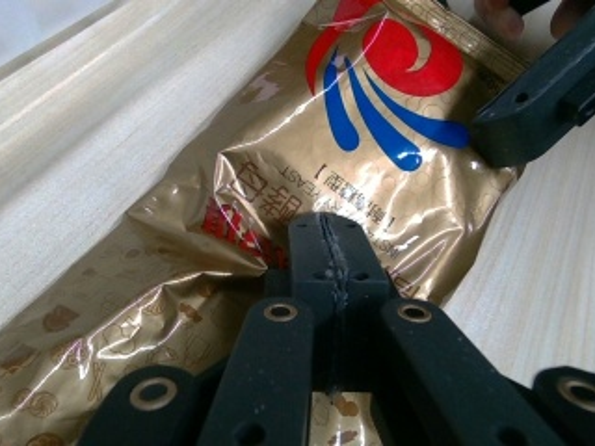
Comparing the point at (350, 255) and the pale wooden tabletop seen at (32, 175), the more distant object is the pale wooden tabletop seen at (32, 175).
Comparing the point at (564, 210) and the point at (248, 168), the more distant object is the point at (564, 210).
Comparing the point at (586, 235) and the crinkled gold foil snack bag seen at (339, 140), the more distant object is the point at (586, 235).
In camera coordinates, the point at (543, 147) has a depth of 112 mm.
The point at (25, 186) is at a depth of 106 mm.
